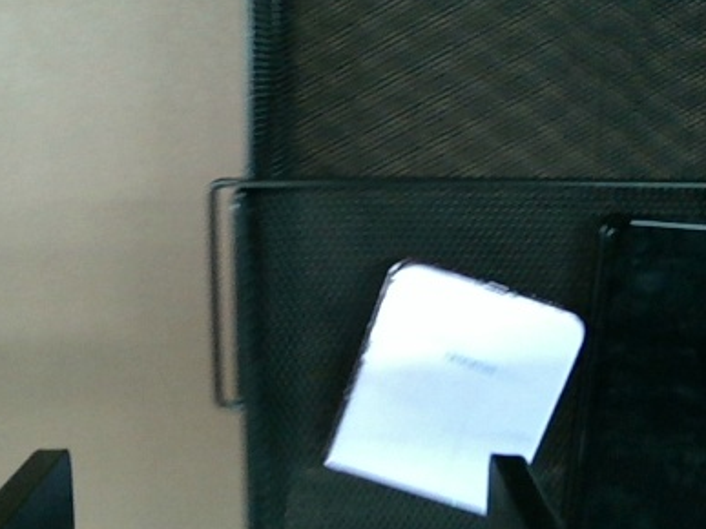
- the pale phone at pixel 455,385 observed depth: 27.1 centimeters
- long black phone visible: yes
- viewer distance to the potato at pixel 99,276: can't see any potato
